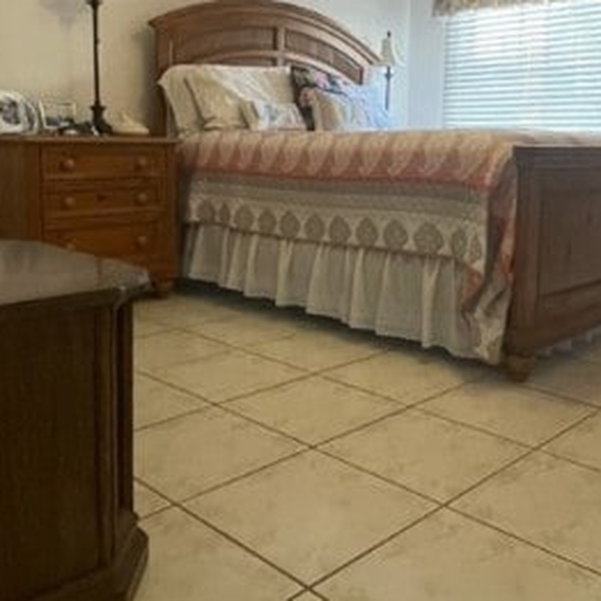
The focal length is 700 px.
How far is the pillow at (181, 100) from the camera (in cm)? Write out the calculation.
Endpoints: (176, 65), (185, 136)
Actual size ≈ 36.1 cm
Size in the image = √((185 - 176)² + (136 - 65)²) = 72 px
Distance = focal length · actual size / size in the image = 700 · 36.1 / 72 = 351.0 cm
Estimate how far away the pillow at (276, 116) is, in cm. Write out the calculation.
Endpoints: (239, 113), (300, 113)
Actual size ≈ 30.6 cm
Size in the image = 300 - 239 = 61 px
Distance = focal length · actual size / size in the image = 700 · 30.6 / 61 = 351.1 cm
